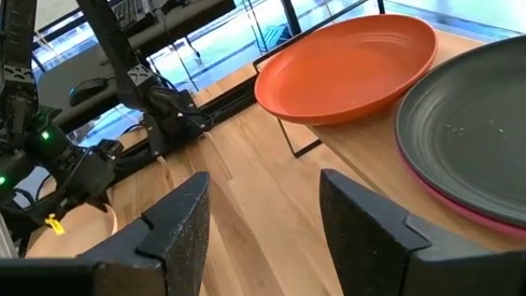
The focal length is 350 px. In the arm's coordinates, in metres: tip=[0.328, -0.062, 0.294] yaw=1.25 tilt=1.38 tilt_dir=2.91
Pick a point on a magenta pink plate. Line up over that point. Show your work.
Magenta pink plate: at (482, 221)
Where the gripper would land: below the image
Offset right in the image ~ 0.096 m
Offset up in the image ~ 0.068 m
Image right, in the arm's axes = (cos(yaw), sin(yaw)) = (cos(1.25), sin(1.25)) = (0.315, 0.949)
Image up, in the arm's axes = (-sin(yaw), cos(yaw)) = (-0.949, 0.315)
Move = offset right * image right + offset up * image up = 0.096 * (0.315, 0.949) + 0.068 * (-0.949, 0.315) = (-0.034, 0.113) m
New position = tip + move = (0.328, -0.062) + (-0.034, 0.113) = (0.294, 0.051) m
Distance to move = sqrt((-0.034)**2 + 0.113**2) = 0.118 m
Lined up before moving (within 0.02 m)? 0.118 >= 0.02, so no
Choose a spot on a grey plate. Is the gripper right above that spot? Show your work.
Grey plate: at (495, 114)
Where the gripper would land: below the image
Offset right in the image ~ 0.155 m
Offset up in the image ~ 0.156 m
Image right, in the arm's axes = (cos(yaw), sin(yaw)) = (cos(1.25), sin(1.25)) = (0.315, 0.949)
Image up, in the arm's axes = (-sin(yaw), cos(yaw)) = (-0.949, 0.315)
Move = offset right * image right + offset up * image up = 0.155 * (0.315, 0.949) + 0.156 * (-0.949, 0.315) = (-0.099, 0.196) m
New position = tip + move = (0.328, -0.062) + (-0.099, 0.196) = (0.229, 0.134) m
Distance to move = sqrt((-0.099)**2 + 0.196**2) = 0.220 m
Lined up (within 0.02 m)? 0.220 >= 0.02, so no
